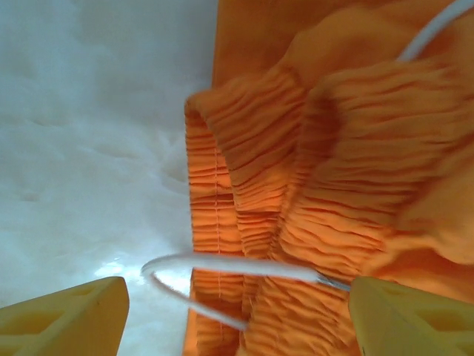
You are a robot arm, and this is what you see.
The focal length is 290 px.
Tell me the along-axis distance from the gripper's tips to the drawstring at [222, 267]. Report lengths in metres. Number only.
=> 0.027
